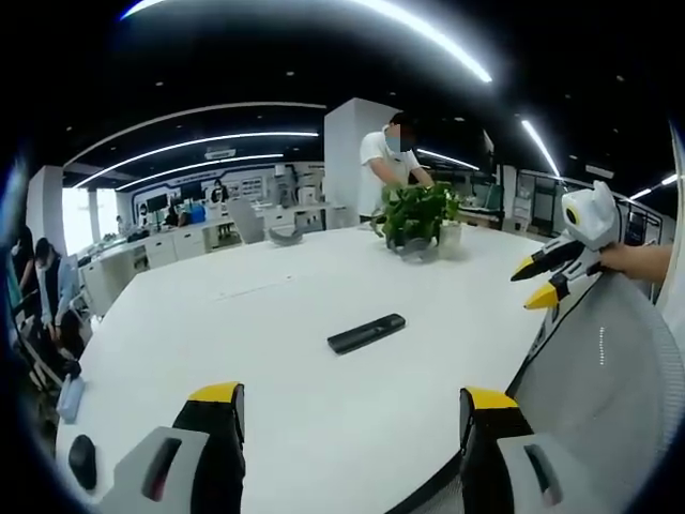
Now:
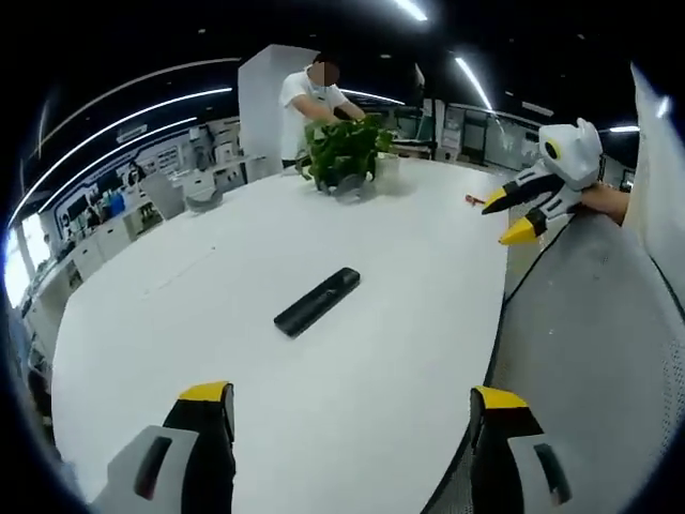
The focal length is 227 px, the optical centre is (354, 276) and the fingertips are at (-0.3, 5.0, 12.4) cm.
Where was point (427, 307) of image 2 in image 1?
[454, 354]
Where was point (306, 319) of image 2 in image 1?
[353, 344]
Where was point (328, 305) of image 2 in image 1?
[374, 338]
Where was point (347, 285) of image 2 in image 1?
[393, 327]
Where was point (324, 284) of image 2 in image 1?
[374, 322]
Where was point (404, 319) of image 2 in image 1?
[432, 359]
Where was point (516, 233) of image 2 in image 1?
[539, 298]
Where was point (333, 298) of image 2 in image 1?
[379, 333]
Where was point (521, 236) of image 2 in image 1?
[544, 300]
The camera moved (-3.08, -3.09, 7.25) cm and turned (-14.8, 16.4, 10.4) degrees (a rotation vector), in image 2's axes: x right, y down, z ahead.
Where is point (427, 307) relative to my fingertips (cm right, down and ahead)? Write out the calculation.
In image 1: (454, 354)
Lens distortion: too large to triangulate
Depth ≈ 30.8 cm
Right of the camera ≈ 10.4 cm
Down from the camera ≈ 4.4 cm
From the fingertips = (right, down, depth) - fingertips = (10.4, 4.4, 30.8) - (-0.3, 5.0, 12.4) = (10.7, -0.6, 18.4) cm
Between the fingers? no
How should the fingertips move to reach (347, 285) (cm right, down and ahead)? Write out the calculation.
In image 1: (393, 327)
Lens distortion: too large to triangulate
Depth ≈ 33.8 cm
Right of the camera = (x - centre x) · depth / focal length = (347 - 354) · 33.8 / 227 = -1.0 cm
Down from the camera = (y - centre y) · depth / focal length = (285 - 276) · 33.8 / 227 = 1.3 cm
From the fingertips = (right, down, depth) - fingertips = (-1.0, 1.3, 33.8) - (-0.3, 5.0, 12.4) = (-0.7, -3.7, 21.4) cm
Between the fingers? no
